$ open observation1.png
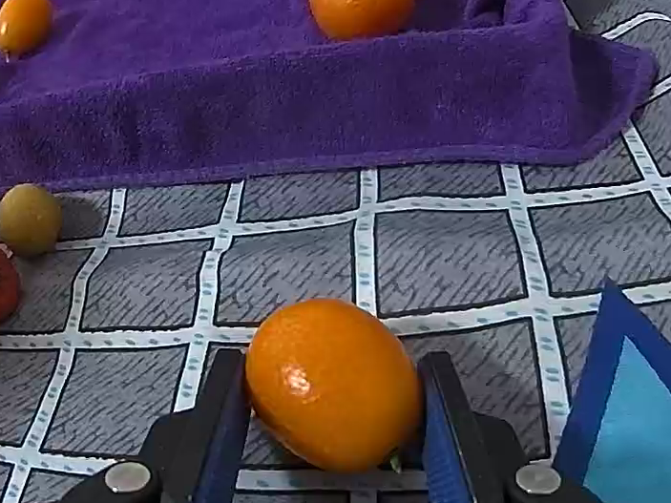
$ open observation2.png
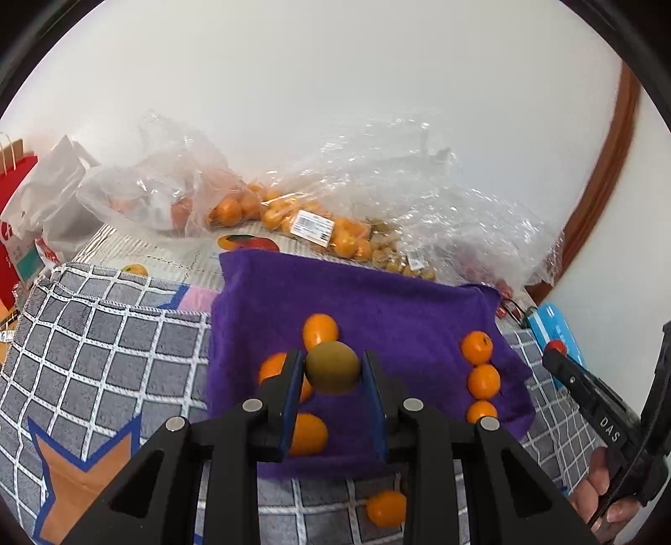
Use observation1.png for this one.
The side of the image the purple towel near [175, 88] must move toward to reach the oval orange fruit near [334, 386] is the right.
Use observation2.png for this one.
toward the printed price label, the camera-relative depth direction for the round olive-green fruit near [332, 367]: farther
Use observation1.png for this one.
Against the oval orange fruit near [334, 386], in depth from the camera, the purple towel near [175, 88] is farther.
